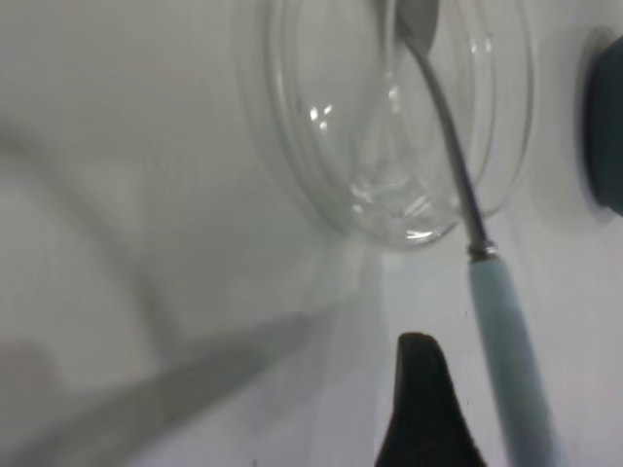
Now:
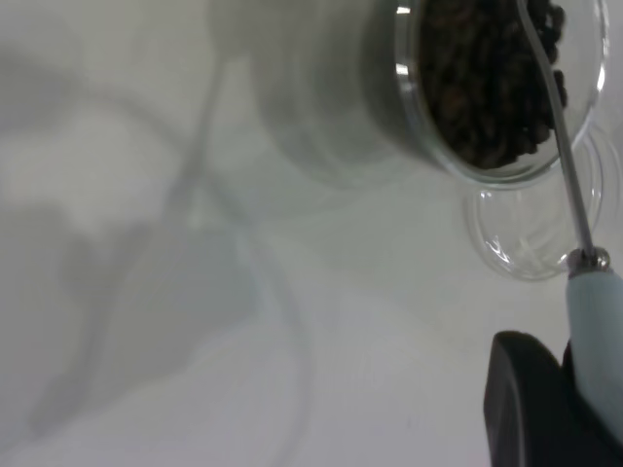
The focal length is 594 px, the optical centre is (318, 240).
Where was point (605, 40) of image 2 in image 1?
out of view
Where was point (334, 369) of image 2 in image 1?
[122, 271]
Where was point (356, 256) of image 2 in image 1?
[205, 25]
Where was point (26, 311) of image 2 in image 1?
out of view
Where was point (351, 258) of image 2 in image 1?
[194, 24]
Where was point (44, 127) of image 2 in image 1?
out of view
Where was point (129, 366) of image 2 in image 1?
out of view
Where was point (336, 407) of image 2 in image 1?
[114, 371]
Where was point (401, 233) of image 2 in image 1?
[296, 26]
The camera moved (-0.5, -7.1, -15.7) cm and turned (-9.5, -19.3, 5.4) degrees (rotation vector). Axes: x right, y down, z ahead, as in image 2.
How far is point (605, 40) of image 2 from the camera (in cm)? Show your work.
In image 1: out of view, so can't triangulate
Depth ≈ 33.3 cm
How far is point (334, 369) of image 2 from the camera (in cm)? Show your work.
In image 1: (122, 271)
Lens distortion: small
With the camera's turn undone = (122, 271) rotated by (9.5, 19.3, -5.4) degrees = (328, 181)
Disparity in y = 181 − 369 = -188 px
Pixels from centre = 181 − 240 = -59 px
Depth = (focal length × move down − pixels from centre × move ahead) / disparity = (594 × (-7.1) − (-59) × (-15.7)) / (-188) = (-4217.4 − 926.3) / (-188) = -5143.7 / (-188) = 27.4 cm
